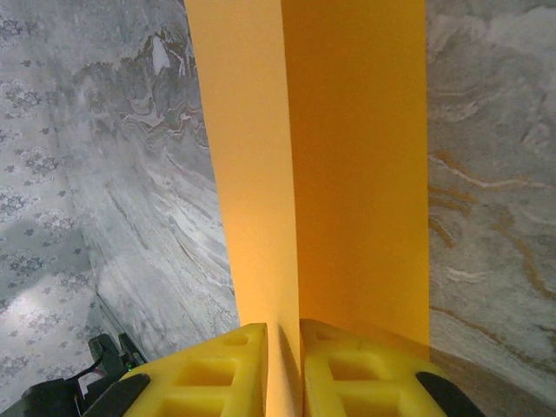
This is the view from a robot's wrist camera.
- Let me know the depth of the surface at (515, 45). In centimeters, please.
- 5.9 centimeters
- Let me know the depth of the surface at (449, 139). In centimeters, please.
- 7.1 centimeters
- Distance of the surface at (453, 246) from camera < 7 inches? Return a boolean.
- True
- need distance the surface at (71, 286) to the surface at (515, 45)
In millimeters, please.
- 767 millimeters
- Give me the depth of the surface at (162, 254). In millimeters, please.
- 255 millimeters
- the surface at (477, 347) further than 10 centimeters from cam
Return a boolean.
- False
